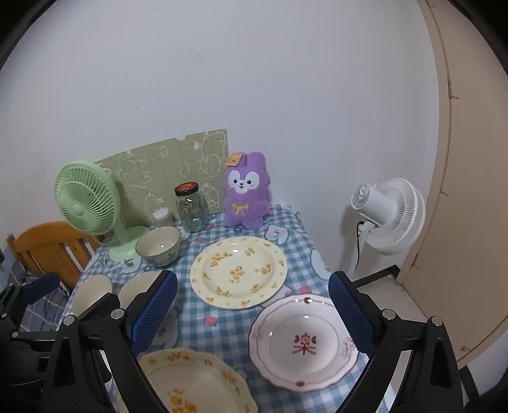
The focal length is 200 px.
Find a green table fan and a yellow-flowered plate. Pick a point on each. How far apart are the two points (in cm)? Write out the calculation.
Green table fan: at (87, 197), depth ≈ 33.2 cm
Yellow-flowered plate: at (237, 273), depth ≈ 42.0 cm
Difference across the image ≈ 38.9 cm
Depth difference = 42.0 - 33.2 = 8.8 cm
Straight-line distance = √(difference across the image² + depth difference²) = √(38.9² + 8.8²) = 39.9 cm
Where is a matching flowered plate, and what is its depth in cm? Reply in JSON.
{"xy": [302, 347], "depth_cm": 25.7}
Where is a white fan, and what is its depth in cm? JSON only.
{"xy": [392, 207], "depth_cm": 53.4}
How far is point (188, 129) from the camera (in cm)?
51.3
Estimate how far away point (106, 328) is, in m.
0.053
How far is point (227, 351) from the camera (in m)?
0.268
